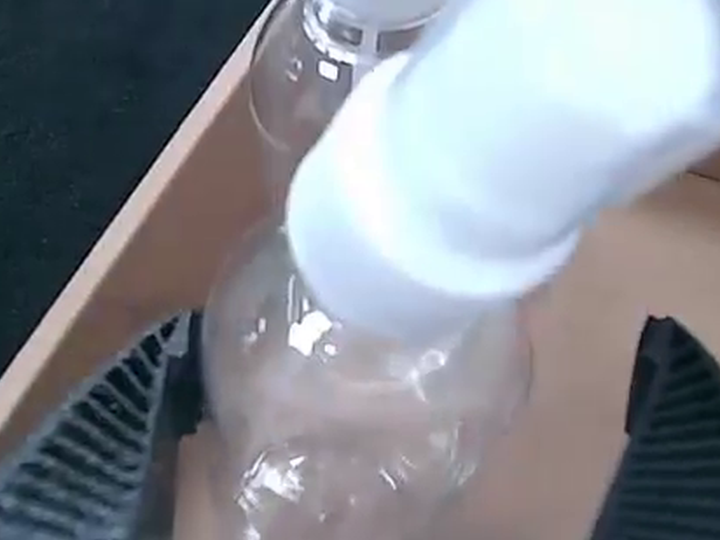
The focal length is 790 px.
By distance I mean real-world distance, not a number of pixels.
* **the point at (675, 240) ↔ the point at (35, 320) distance:** 172 mm.
* **the point at (497, 456) vs the point at (706, 233) nearer:** The point at (497, 456).
* **line length the point at (191, 0) to the point at (691, 324):** 199 mm.
* **the point at (35, 320) distance from lens:** 213 mm.
* **the point at (691, 324) observed depth:** 201 mm.
* **depth order the point at (675, 240) vs the point at (191, 0) - farther:** The point at (191, 0).
* **range to the point at (173, 121):** 251 mm.
